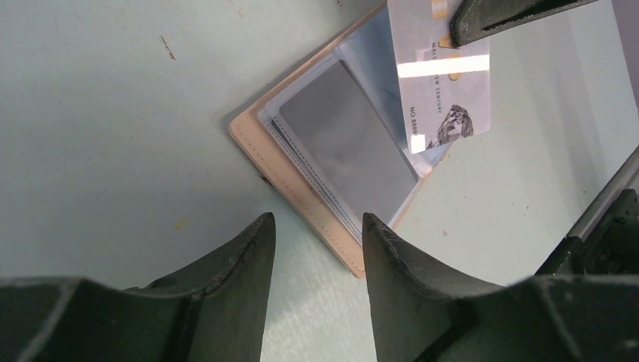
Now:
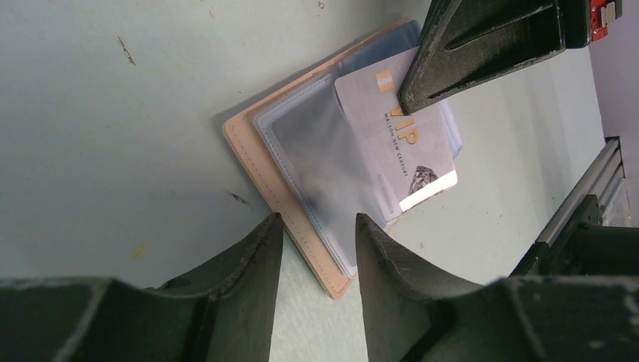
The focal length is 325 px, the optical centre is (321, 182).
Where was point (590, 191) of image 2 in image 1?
[628, 185]
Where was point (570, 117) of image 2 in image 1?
[601, 109]
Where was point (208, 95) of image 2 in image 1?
[238, 86]
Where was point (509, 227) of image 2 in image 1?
[537, 219]
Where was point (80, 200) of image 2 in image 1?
[130, 178]
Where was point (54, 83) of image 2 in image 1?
[109, 76]
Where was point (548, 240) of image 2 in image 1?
[582, 235]
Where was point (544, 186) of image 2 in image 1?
[574, 179]
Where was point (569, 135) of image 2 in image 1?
[601, 127]
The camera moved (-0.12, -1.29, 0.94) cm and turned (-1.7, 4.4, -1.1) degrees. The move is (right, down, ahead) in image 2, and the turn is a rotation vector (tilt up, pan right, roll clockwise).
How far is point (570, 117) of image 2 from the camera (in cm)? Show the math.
Same point in image 1: (601, 109)
Lens distortion: small
Without the rotation = (601, 109) rotated by (1.7, -4.4, 1.1) degrees = (563, 108)
Shift in y = 108 − 117 = -9 px, too small to triangulate
Estimated depth ≈ 42.3 cm
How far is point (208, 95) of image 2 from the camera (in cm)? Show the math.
Same point in image 1: (238, 86)
Lens distortion: small
Without the rotation = (238, 86) rotated by (1.7, -4.4, 1.1) degrees = (212, 71)
Shift in y = 71 − 95 = -24 px
Pixels from centre = 71 − 182 = -111 px
Depth = (focal length × move down − pixels from centre × move ahead) / shift = (325 × (-1.29) − (-111) × 0.94) / (-24) = (-419.25 − (-104.34)) / (-24) = -314.91 / (-24) = 13.1 cm
